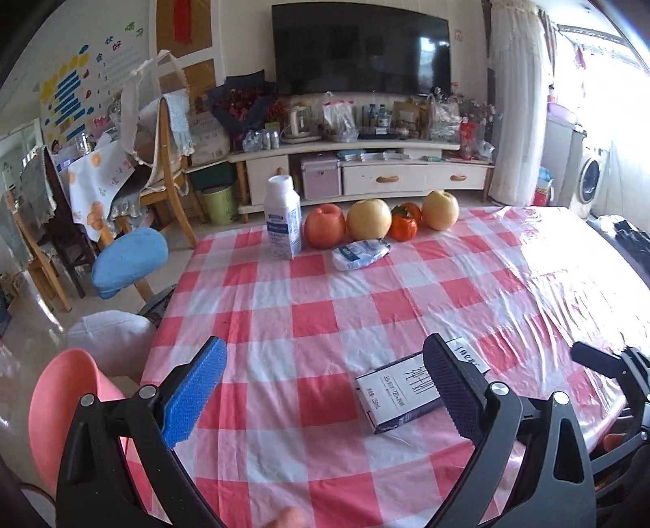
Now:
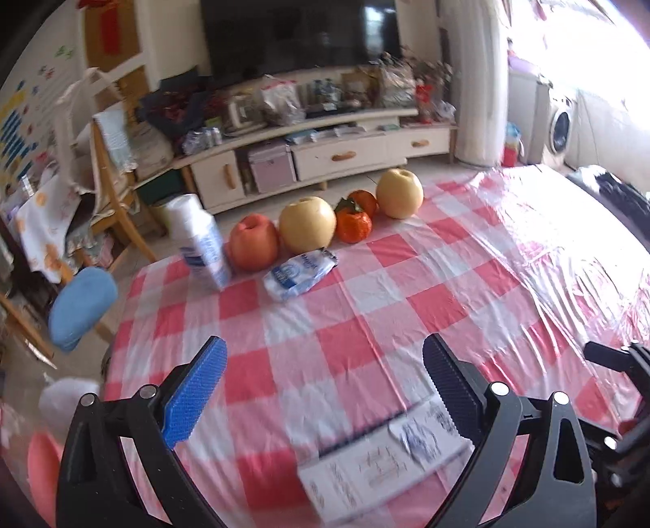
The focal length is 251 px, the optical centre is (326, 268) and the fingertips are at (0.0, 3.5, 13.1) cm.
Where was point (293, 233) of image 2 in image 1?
[359, 223]
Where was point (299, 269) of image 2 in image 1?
[361, 249]
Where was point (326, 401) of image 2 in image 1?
[378, 341]
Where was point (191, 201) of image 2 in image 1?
[287, 180]
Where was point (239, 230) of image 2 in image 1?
[317, 213]
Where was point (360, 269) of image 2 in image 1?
[407, 259]
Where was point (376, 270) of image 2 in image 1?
[418, 261]
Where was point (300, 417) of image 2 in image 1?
[356, 350]
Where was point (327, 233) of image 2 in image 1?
[385, 228]
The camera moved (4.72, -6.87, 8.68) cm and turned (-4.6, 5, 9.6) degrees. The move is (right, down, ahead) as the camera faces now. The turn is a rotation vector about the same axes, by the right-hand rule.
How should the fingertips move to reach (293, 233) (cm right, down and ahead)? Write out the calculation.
Match in image 1: (359, 223)
Lens distortion: small
With the camera's turn undone = (359, 223) rotated by (4.6, -5, -9.6) degrees = (328, 199)
Shift in x = 328 − 293 = 35 px
Pixels from centre = 328 − 326 = 2 px
Depth = (focal length × move right − pixels from centre × move ahead) ÷ shift = (251 × 4.72 − 2 × 8.68) ÷ 35 = (1184.72 − 17.36) ÷ 35 = 1167.36 ÷ 35 = 33.4 cm
Right of the camera = (x − centre x) × depth ÷ focal length = (293 − 326) × 33.4 ÷ 251 = -4.4 cm
Down from the camera = (y − centre y) × depth ÷ focal length = (233 − 268) × 33.4 ÷ 251 = -4.7 cm
Offset = (right, down, depth) − fingertips = (-4.4, -4.7, 33.4) − (0.0, 3.5, 13.1) = (-4.4, -8.2, 20.3) cm
If I closed now, would that point be between the fingertips? no
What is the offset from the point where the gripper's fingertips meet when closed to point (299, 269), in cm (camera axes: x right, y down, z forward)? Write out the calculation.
Match in image 1: (361, 249)
Lens distortion: small
With the camera's turn undone = (361, 249) rotated by (4.6, -5, -9.6) degrees = (334, 225)
Shift in y = 225 − 269 = -44 px
Pixels from centre = 225 − 268 = -43 px
Depth = (focal length × move down − pixels from centre × move ahead) ÷ shift = (251 × (-6.87) − (-43) × 8.68) ÷ (-44) = (-1724.37 − (-373.24)) ÷ (-44) = -1351.13 ÷ (-44) = 30.7 cm
Right of the camera = (x − centre x) × depth ÷ focal length = (299 − 326) × 30.7 ÷ 251 = -3.3 cm
Down from the camera = (y − centre y) × depth ÷ focal length = (269 − 268) × 30.7 ÷ 251 = 0.1 cm
Offset = (right, down, depth) − fingertips = (-3.3, 0.1, 30.7) − (0.0, 3.5, 13.1) = (-3.3, -3.4, 17.6) cm
If I closed now, would that point be between the fingertips? no
